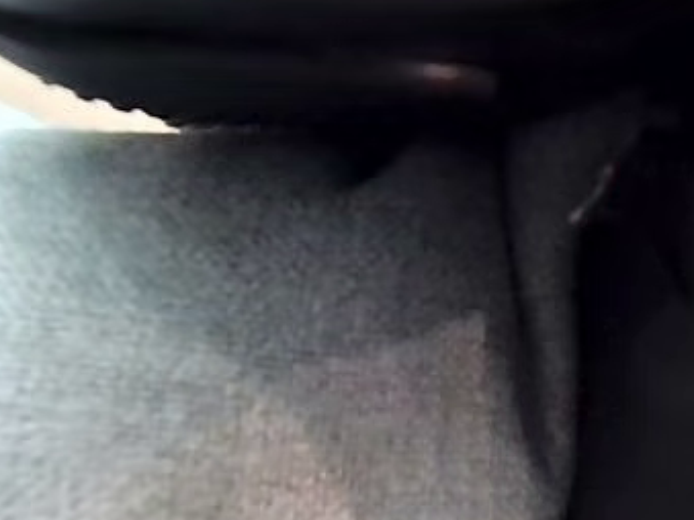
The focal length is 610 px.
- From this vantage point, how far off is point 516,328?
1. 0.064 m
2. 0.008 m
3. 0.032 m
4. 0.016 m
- 1.
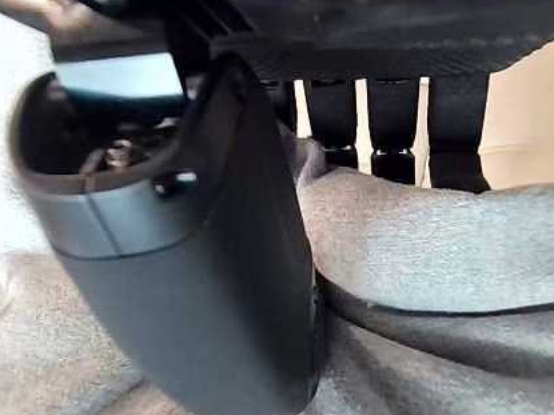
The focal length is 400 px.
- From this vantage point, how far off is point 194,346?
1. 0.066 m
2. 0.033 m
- 1.
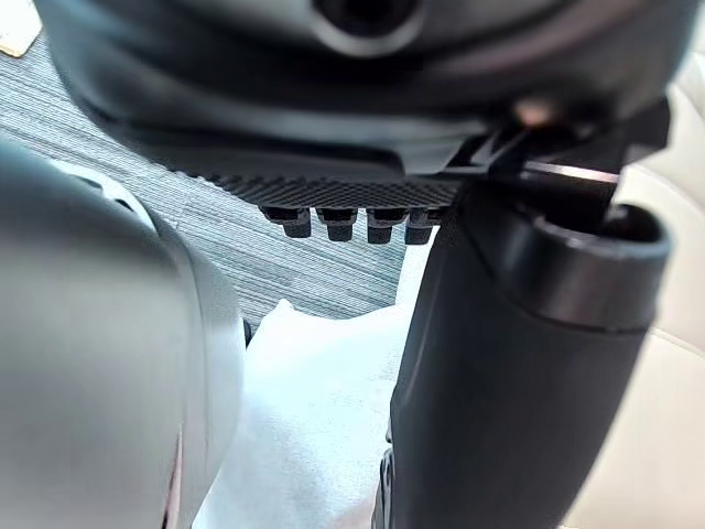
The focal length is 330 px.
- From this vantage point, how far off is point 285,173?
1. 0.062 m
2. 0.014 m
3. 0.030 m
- 1.
